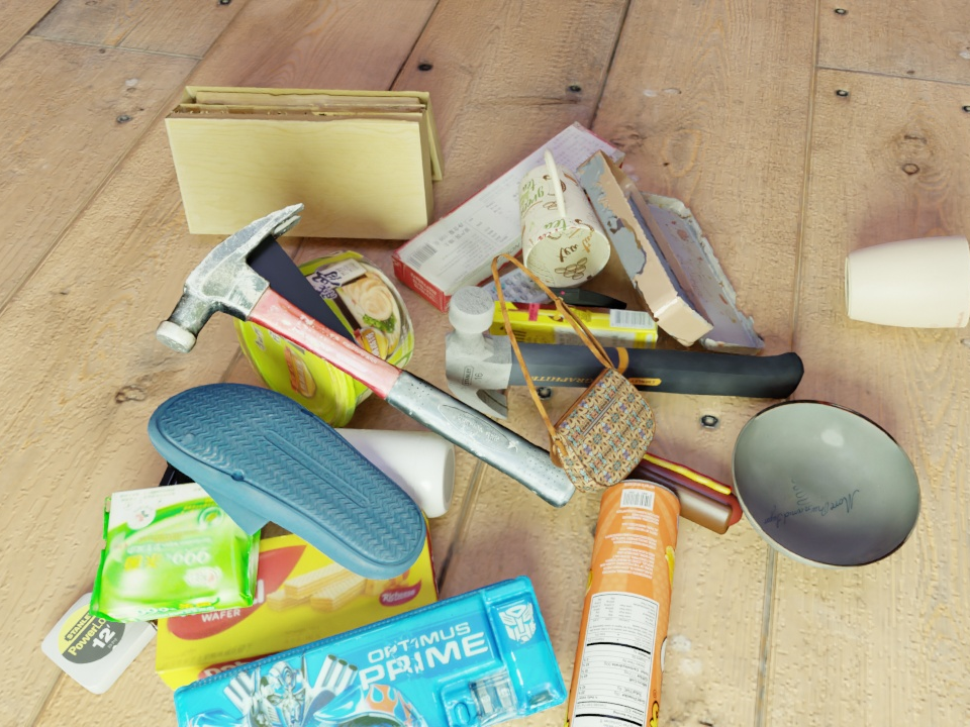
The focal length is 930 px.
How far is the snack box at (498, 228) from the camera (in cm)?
95.6
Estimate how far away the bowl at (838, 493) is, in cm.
73.7
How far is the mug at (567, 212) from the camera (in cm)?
86.3
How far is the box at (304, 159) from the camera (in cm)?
94.7
